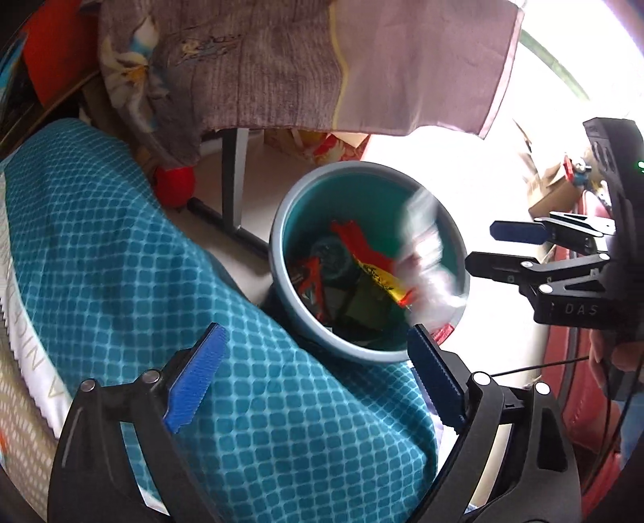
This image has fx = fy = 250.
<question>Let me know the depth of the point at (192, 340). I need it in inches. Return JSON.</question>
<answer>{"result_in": 5.4}</answer>
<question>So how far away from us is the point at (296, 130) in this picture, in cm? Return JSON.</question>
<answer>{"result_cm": 71.1}</answer>
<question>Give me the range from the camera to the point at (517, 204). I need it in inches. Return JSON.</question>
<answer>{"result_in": 36.6}</answer>
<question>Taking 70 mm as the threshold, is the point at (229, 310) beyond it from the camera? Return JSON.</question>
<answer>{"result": true}</answer>
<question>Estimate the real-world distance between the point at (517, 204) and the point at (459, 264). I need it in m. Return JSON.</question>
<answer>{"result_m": 1.134}</answer>
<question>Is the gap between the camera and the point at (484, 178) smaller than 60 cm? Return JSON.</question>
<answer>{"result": false}</answer>
